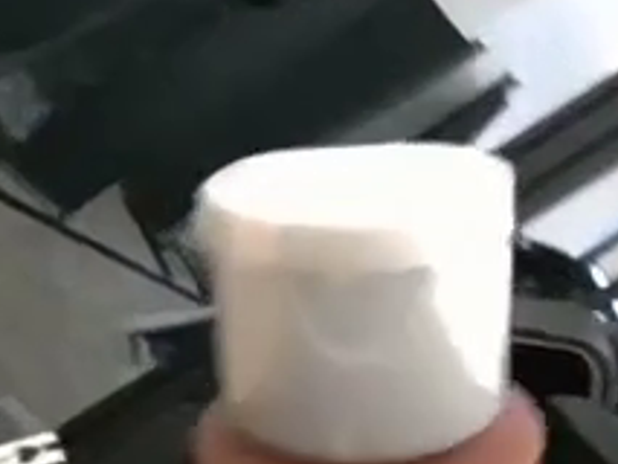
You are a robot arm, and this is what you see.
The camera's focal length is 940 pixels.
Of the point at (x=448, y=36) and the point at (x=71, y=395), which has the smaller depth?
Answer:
The point at (x=71, y=395)
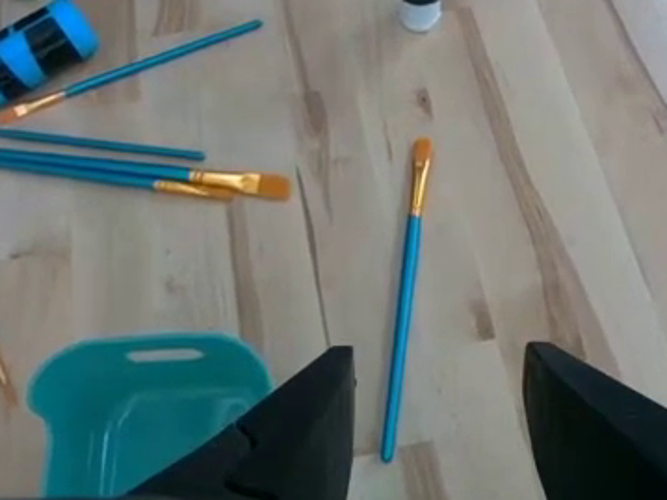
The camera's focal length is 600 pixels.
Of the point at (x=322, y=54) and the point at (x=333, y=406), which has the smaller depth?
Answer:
The point at (x=333, y=406)
